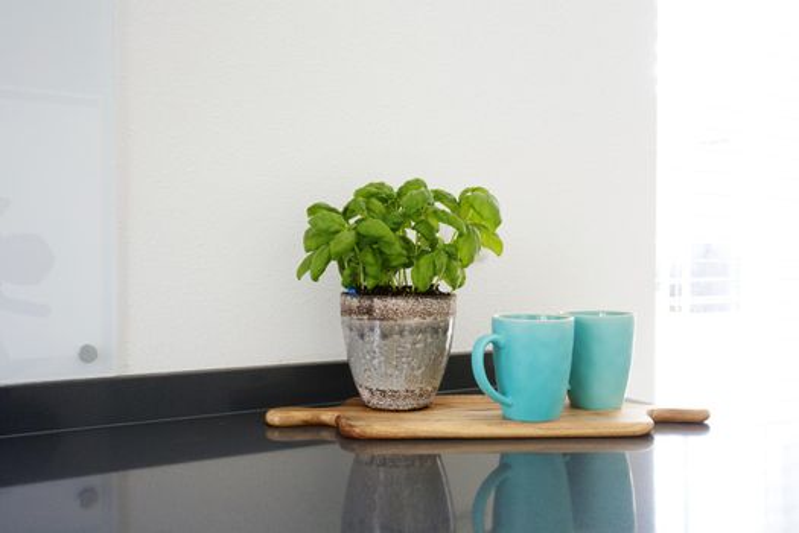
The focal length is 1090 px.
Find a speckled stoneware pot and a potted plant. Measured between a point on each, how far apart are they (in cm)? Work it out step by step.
Speckled stoneware pot: at (397, 347), depth ~ 115.7 cm
Potted plant: at (401, 279), depth ~ 122.8 cm
Gap in the image plane ~ 7.2 cm
Depth gap = 122.8 - 115.7 = 7.1 cm
Total distance = sqrt(gap in the image plane**2 + depth gap**2) = sqrt(7.2**2 + 7.1**2) = 10.1 cm
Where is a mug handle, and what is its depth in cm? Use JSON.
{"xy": [481, 367], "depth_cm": 112.8}
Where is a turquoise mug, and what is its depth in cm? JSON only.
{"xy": [527, 364], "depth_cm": 112.6}
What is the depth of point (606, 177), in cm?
150.3
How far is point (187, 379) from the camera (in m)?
1.21
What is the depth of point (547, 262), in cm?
145.1
